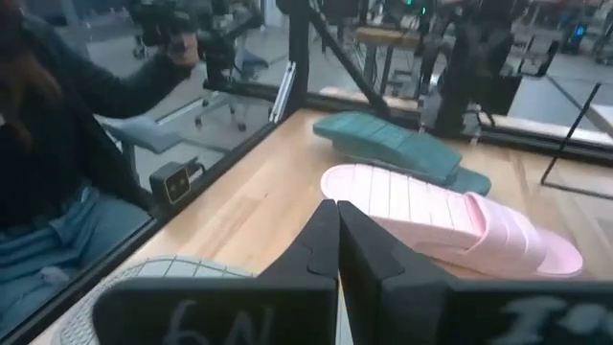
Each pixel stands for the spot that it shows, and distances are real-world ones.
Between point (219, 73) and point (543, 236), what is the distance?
78.4 centimetres

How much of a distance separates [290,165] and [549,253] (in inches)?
15.23

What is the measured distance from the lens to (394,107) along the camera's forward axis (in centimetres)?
76.5

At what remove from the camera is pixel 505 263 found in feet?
1.15

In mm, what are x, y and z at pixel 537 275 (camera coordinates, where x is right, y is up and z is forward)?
(267, -118, 352)

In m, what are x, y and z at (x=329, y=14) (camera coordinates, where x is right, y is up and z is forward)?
(0.054, 0.355, 0.700)

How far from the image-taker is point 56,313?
0.31 meters

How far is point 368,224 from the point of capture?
0.09m

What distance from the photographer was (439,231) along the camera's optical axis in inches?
14.08

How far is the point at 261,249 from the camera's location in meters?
0.39

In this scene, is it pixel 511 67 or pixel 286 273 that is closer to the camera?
pixel 286 273

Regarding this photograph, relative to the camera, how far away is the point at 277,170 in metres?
0.54

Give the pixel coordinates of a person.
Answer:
[67,144]

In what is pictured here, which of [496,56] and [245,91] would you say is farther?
[245,91]

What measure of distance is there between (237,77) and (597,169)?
84.8 centimetres

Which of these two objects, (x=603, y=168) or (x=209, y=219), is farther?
(x=603, y=168)

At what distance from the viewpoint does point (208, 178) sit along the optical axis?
1.654 feet

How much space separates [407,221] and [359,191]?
0.230 ft

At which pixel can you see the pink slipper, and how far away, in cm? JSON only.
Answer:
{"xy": [450, 216], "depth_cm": 37.2}
